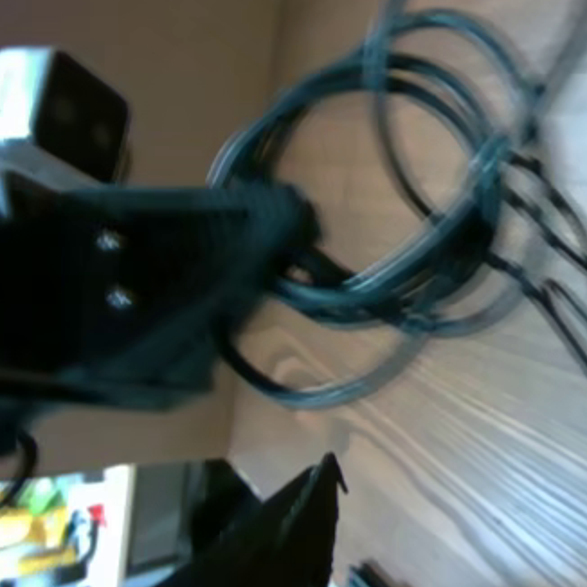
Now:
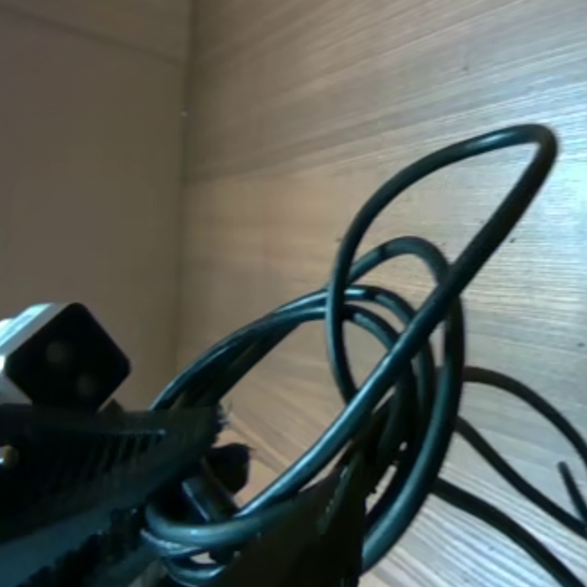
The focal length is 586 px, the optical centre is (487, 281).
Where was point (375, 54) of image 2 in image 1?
[477, 0]
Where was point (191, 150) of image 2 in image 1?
[278, 87]
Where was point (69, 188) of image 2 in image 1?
[164, 113]
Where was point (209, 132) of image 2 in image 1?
[298, 70]
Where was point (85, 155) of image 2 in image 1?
[181, 83]
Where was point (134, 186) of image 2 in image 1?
[222, 117]
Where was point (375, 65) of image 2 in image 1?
[476, 10]
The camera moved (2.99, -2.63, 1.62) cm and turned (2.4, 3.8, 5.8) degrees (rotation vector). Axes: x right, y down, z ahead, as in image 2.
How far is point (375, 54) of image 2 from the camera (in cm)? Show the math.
In image 1: (477, 0)
Lens distortion: small
With the camera's turn undone = (477, 0) rotated by (-2.4, -3.8, -5.8) degrees = (412, 33)
Disparity in x = 412 - 375 = 37 px
Pixels from centre = 412 - 487 = -75 px
Depth = (focal length * move right - pixels from centre * move ahead) / disparity = (586 * 2.99 - (-75) * 1.62) / 37 = (1752.14 - (-121.5)) / 37 = 1873.64 / 37 = 50.6 cm
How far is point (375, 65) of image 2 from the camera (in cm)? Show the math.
In image 1: (476, 10)
Lens distortion: small
With the camera's turn undone = (476, 10) rotated by (-2.4, -3.8, -5.8) degrees = (412, 42)
Disparity in x = 412 - 375 = 37 px
Pixels from centre = 412 - 487 = -75 px
Depth = (focal length * move right - pixels from centre * move ahead) / disparity = (586 * 2.99 - (-75) * 1.62) / 37 = (1752.14 - (-121.5)) / 37 = 1873.64 / 37 = 50.6 cm
